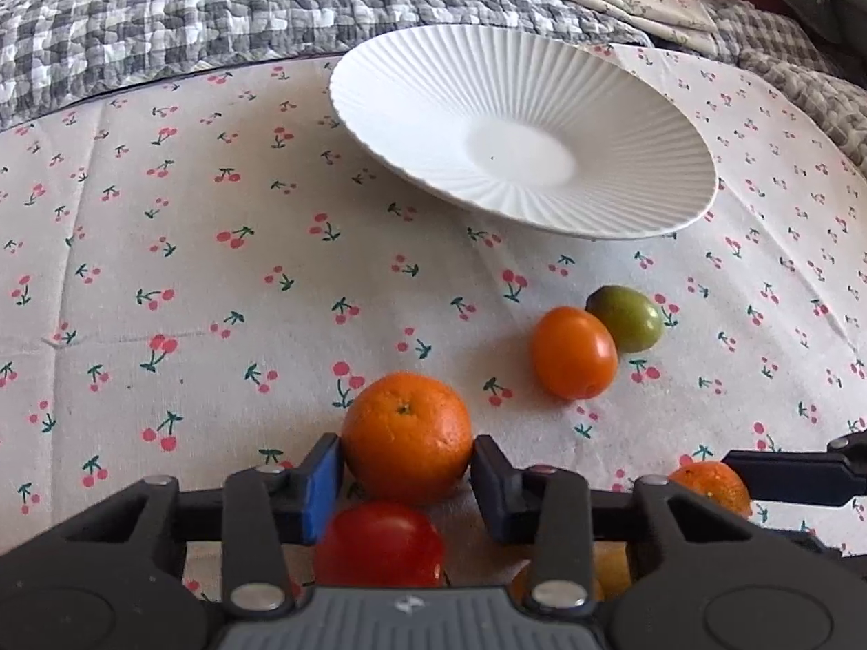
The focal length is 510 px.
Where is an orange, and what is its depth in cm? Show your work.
Location: (408, 426)
Endpoints: (395, 500), (418, 374)
Size in pixels = √((418 - 395)² + (500 - 374)²) = 128 px
True size ≈ 3.9 cm
Depth = focal length · true size / size in pixels = 510 · 3.9 / 128 = 15.5 cm
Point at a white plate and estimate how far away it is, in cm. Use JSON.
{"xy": [516, 124], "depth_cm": 29.5}
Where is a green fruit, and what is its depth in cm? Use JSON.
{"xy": [634, 320], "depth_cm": 19.3}
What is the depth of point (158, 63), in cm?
29.5
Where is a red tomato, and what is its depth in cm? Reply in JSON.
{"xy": [374, 544], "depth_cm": 13.0}
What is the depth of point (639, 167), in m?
0.257
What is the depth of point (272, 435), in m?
0.174
